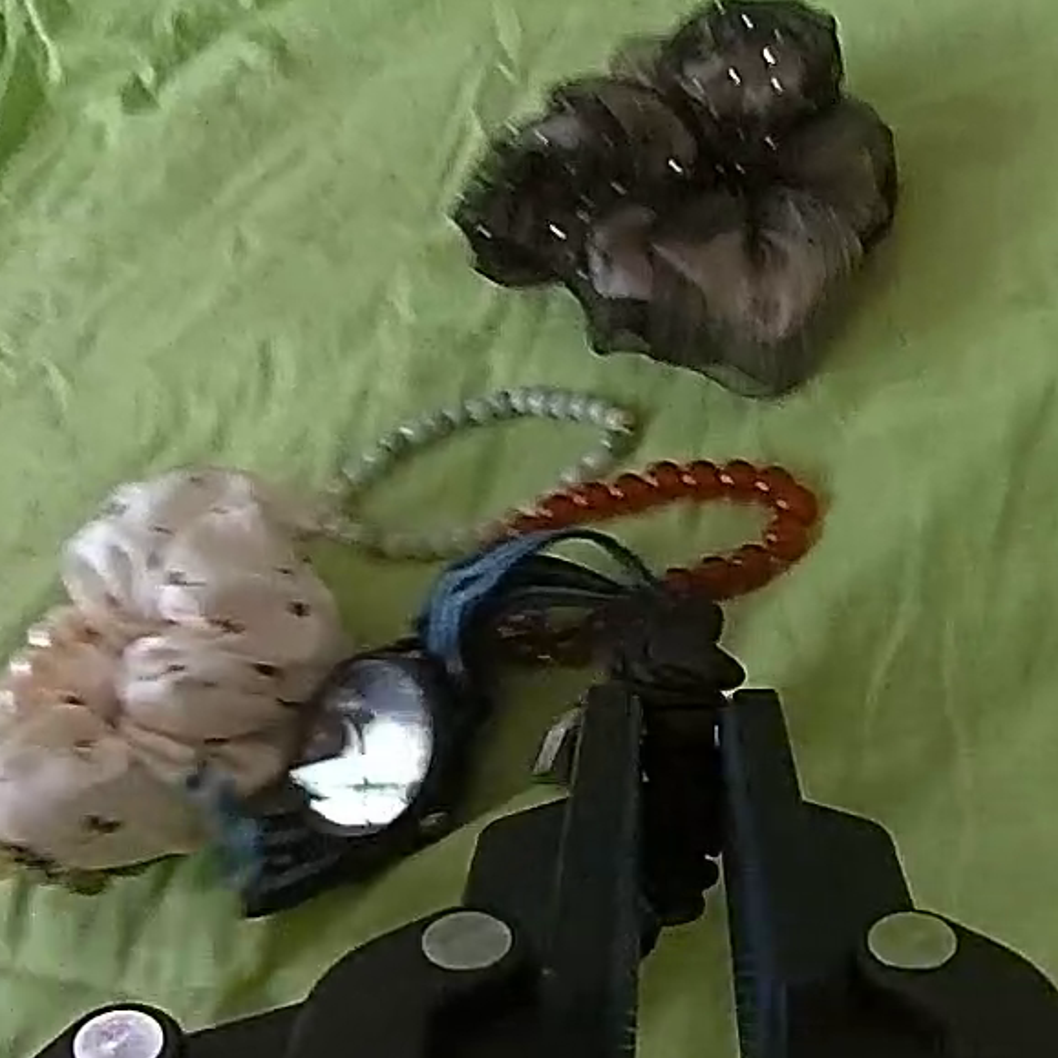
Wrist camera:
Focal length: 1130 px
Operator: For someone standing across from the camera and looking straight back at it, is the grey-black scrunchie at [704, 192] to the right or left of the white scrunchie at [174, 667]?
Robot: Left.
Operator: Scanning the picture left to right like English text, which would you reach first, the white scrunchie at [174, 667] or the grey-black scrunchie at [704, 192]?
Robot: The white scrunchie.
